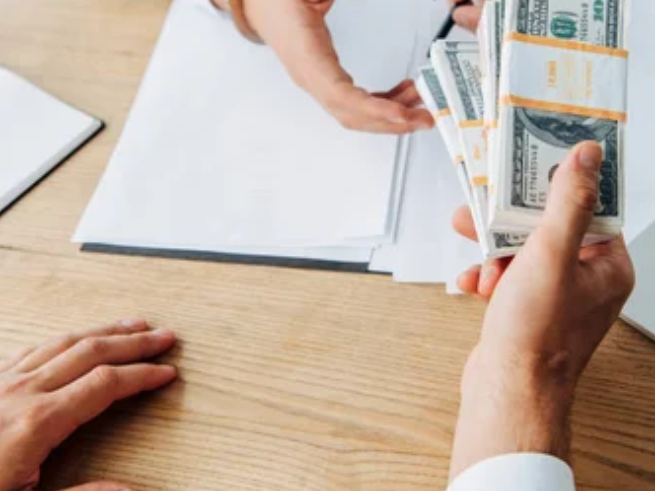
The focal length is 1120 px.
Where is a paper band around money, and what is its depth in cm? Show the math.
Position in the image: (563, 107)
Edge pixels: (502, 99), (624, 117)
Span in the image = sqrt((624 - 502)**2 + (117 - 99)**2) = 123 px
Actual span ~ 6.7 cm
Depth = focal length * actual span / span in the image = 1120 * 6.7 / 123 = 61.0 cm
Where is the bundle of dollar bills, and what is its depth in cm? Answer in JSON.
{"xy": [535, 99], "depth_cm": 60.3}
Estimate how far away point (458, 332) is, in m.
0.635
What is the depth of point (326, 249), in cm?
68.0
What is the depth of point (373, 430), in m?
0.600
